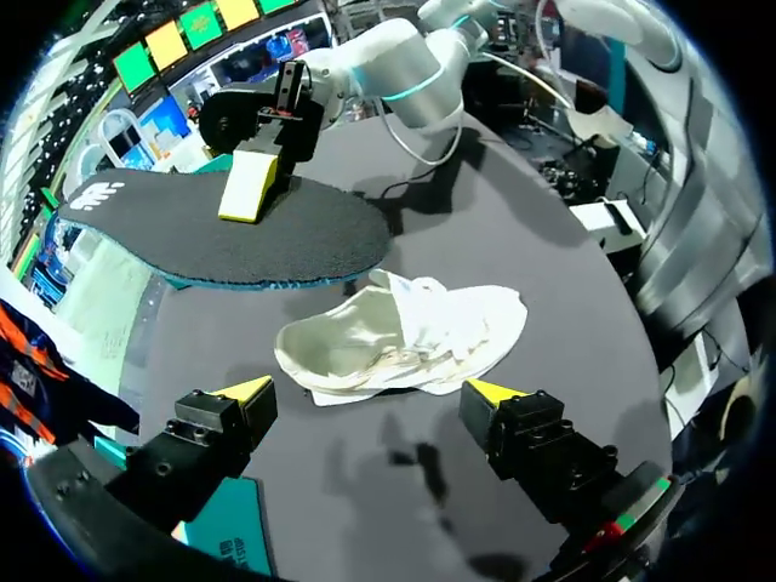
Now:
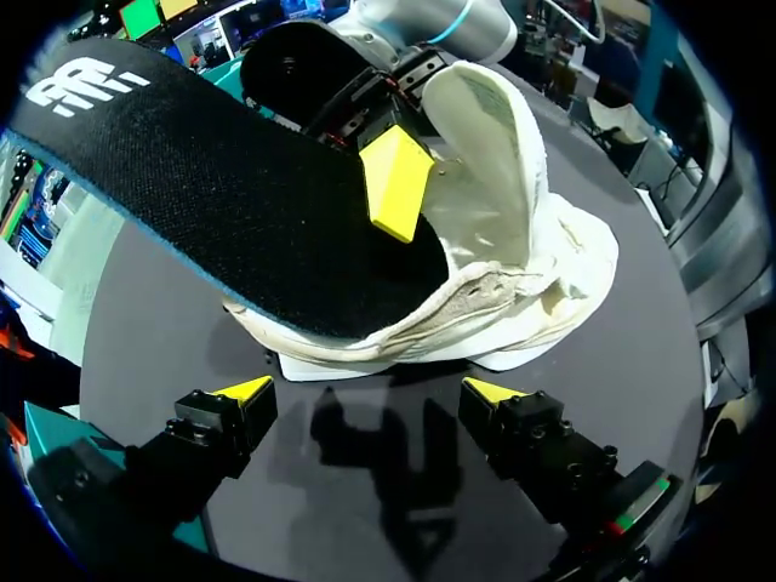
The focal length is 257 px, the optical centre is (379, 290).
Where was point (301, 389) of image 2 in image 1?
[327, 412]
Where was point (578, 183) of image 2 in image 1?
[522, 242]
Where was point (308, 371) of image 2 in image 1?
[330, 401]
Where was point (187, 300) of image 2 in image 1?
[243, 361]
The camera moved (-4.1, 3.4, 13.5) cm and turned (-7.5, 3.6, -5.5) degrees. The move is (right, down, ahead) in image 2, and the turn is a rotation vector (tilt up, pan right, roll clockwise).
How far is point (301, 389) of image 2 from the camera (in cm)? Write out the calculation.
Same point in image 1: (327, 412)
Lens distortion: too large to triangulate
Depth: about 17.3 cm
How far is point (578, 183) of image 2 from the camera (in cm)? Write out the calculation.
Same point in image 1: (522, 242)
Lens distortion: too large to triangulate
Depth: about 24.0 cm
